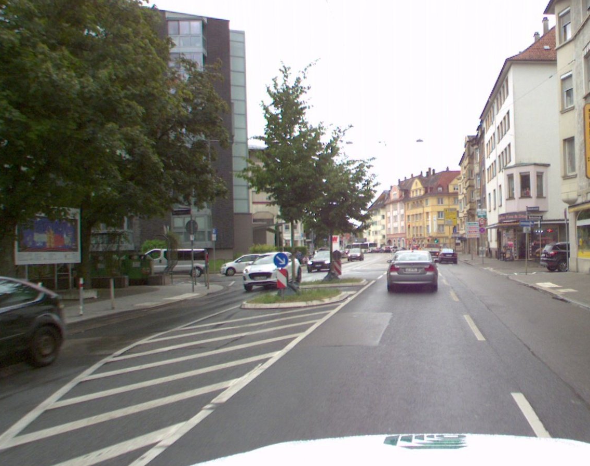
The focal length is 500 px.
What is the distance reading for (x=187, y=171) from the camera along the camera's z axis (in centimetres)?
2507

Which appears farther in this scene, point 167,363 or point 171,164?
point 171,164

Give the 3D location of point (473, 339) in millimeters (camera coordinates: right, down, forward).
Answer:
(2845, 1694, 7653)

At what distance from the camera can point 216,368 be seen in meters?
7.04

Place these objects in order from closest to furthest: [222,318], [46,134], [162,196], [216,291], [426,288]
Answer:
[222,318] < [46,134] < [426,288] < [216,291] < [162,196]

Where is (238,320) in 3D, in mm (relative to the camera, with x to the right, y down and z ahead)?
(-1173, 1940, 11872)

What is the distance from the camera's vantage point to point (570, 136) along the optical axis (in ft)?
72.7

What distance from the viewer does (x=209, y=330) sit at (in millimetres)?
10595

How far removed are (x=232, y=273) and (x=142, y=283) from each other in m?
10.0

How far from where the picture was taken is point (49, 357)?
28.7ft

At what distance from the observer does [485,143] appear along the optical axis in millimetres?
54211

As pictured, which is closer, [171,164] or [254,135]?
[254,135]

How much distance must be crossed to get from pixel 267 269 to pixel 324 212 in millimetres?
3436

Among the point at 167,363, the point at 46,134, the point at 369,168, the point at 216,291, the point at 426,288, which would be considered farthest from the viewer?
the point at 216,291

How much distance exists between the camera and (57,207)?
18.1 meters

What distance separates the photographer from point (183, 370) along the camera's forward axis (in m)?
7.18

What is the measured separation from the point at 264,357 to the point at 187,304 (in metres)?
10.6

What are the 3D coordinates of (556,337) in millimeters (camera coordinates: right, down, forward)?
(4262, 1703, 7533)

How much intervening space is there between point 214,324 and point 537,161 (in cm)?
3320

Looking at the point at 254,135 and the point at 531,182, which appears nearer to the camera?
the point at 254,135

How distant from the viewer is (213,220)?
45.1 m

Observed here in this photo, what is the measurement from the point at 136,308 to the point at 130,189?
17.7 feet

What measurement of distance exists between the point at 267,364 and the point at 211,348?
2091mm
